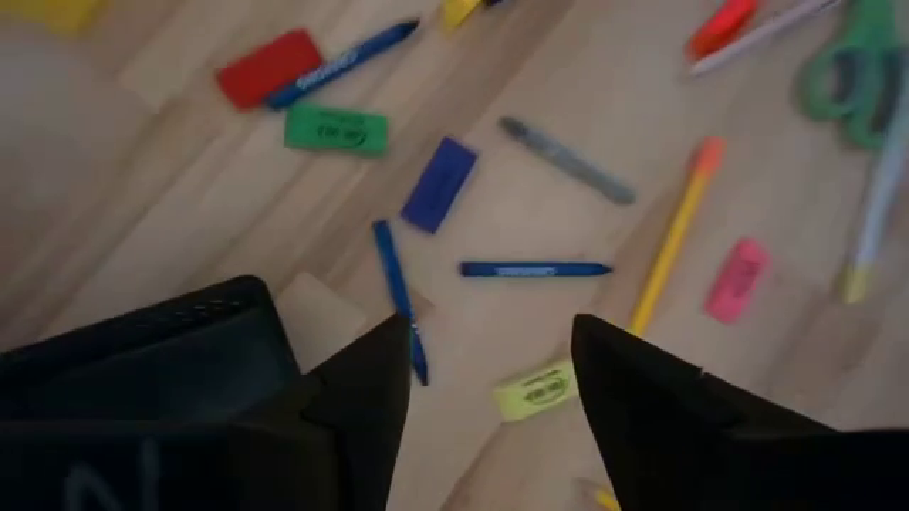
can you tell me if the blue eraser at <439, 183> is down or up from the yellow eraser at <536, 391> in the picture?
up
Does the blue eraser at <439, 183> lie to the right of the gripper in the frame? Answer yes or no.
no
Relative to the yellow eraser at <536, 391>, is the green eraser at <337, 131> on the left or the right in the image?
left
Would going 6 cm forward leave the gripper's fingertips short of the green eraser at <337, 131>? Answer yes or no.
yes
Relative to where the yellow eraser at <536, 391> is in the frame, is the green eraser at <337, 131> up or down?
up
